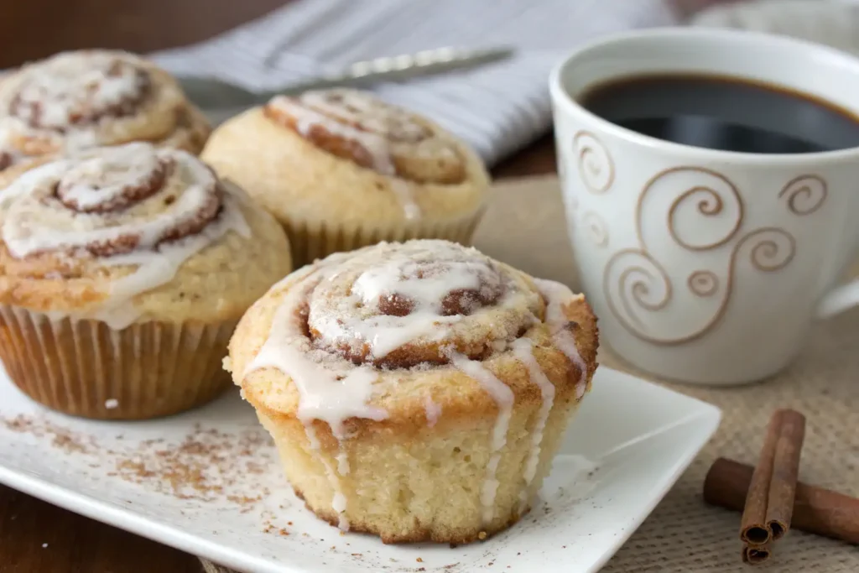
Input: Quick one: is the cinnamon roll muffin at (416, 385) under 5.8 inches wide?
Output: Yes
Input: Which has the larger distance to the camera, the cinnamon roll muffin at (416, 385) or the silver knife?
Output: The silver knife
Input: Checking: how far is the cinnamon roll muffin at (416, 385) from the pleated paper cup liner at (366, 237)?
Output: 4.1 inches
